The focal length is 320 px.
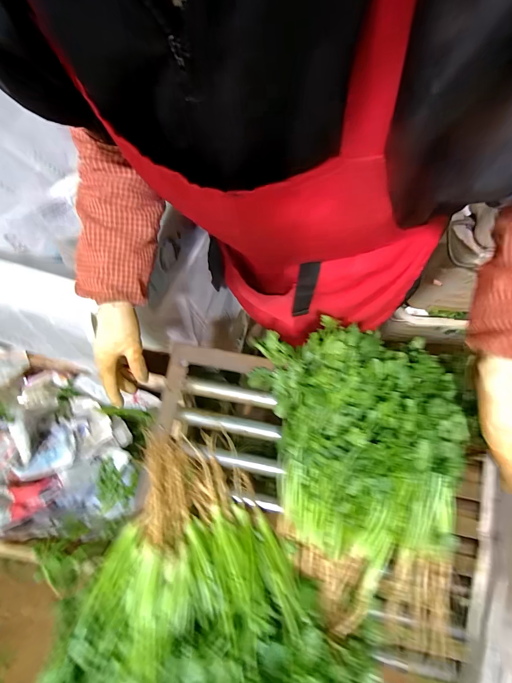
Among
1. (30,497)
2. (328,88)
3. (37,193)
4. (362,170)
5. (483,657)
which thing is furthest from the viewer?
(30,497)

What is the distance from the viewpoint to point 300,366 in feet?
1.443

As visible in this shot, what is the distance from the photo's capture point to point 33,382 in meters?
0.990

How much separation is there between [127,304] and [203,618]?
383 millimetres

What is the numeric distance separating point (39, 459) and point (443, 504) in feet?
3.094

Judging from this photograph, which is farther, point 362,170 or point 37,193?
point 37,193

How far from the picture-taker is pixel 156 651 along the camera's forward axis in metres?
0.340

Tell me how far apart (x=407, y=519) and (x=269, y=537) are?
0.175 meters

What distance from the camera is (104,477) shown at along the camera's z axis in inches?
37.08

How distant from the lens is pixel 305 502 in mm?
403

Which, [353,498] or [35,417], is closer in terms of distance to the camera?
[353,498]

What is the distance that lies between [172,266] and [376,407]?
1.473ft

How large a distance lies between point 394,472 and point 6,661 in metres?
1.599

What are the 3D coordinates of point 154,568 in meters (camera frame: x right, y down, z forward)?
(-0.118, 0.266, 0.377)

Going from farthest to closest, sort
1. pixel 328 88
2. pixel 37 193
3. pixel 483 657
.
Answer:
pixel 37 193 > pixel 483 657 > pixel 328 88

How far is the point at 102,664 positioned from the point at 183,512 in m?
0.182

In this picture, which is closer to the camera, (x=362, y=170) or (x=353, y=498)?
(x=362, y=170)

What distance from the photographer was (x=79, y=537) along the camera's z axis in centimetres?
81.8

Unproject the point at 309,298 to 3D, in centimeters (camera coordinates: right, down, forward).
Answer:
(8.5, -6.9, 51.0)

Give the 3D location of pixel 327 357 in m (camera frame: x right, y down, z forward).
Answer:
(0.095, 0.021, 0.430)

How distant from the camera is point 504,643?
352mm

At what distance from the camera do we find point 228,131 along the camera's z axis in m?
0.164

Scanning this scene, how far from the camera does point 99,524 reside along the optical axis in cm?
89.1
